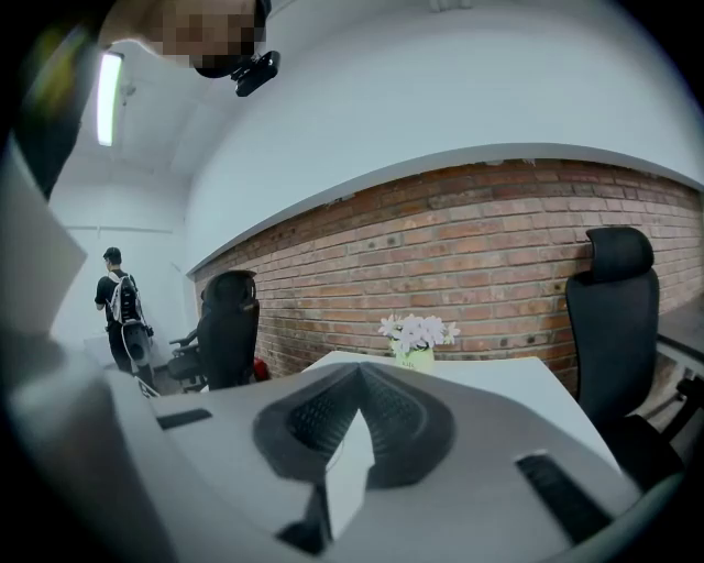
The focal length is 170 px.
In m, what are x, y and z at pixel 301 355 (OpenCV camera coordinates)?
(-0.328, 0.452, 0.900)

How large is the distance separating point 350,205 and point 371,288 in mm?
386

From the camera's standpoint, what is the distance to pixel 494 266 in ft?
1.564

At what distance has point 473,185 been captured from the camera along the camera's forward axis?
0.484m

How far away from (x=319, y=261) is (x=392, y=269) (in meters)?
0.364

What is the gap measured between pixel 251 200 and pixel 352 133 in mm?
686

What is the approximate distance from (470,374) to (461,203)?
574 millimetres

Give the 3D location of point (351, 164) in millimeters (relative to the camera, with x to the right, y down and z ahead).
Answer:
(-23, -427, 543)

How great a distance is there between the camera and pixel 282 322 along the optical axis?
0.962 meters

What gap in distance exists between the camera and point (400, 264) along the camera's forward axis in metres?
0.627

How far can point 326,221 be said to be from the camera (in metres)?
0.774

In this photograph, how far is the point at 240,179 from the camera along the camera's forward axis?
892mm

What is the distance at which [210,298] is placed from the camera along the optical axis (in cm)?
52.1

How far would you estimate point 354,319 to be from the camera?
72.8cm

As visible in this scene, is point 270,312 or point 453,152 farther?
point 270,312

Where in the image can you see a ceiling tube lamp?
(108,97)

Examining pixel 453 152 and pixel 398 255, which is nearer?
pixel 453 152

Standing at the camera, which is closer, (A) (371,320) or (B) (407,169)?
(B) (407,169)
